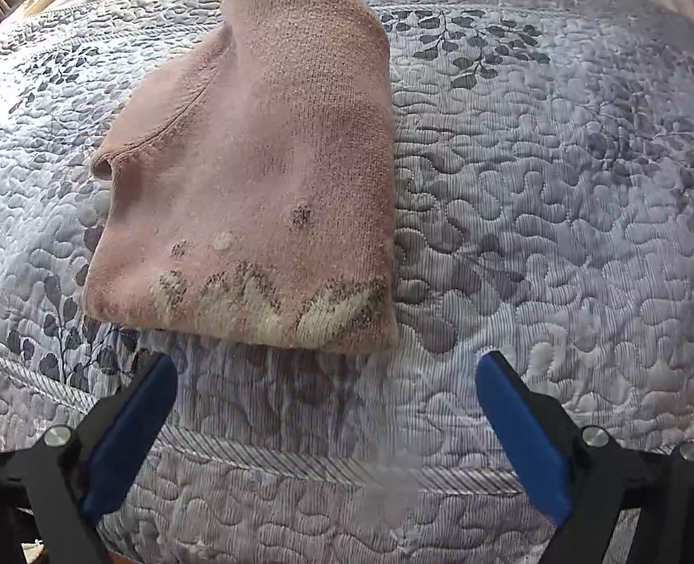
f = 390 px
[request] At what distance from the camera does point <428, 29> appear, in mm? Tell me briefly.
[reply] Looks like 370 millimeters.
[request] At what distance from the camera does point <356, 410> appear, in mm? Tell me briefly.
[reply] Looks like 238 millimeters.
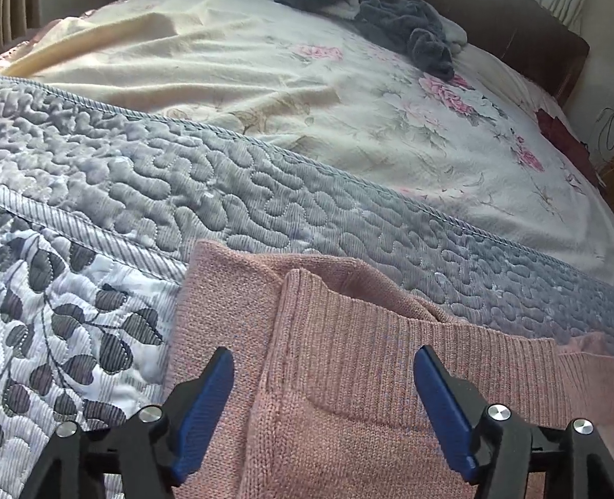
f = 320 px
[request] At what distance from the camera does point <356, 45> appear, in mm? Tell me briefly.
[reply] Looks like 602 millimeters.
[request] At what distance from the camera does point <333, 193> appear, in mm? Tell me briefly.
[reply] Looks like 288 millimeters.
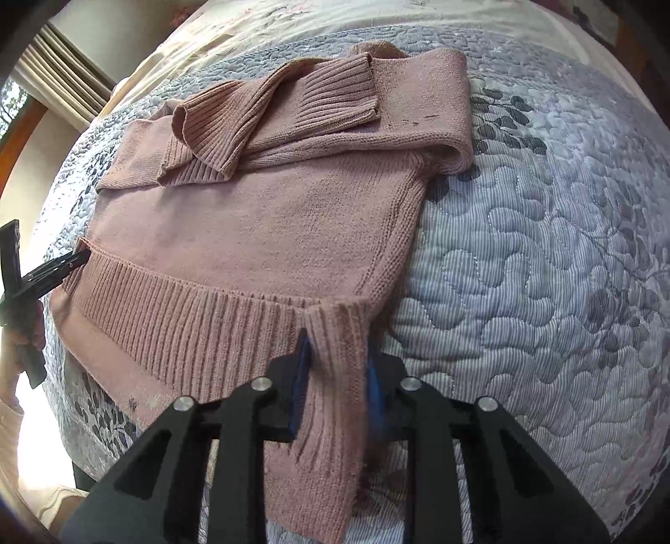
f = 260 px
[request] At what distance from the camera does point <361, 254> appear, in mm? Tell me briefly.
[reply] Looks like 138 millimeters.
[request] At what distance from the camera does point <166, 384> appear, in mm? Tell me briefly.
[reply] Looks like 146 millimeters.
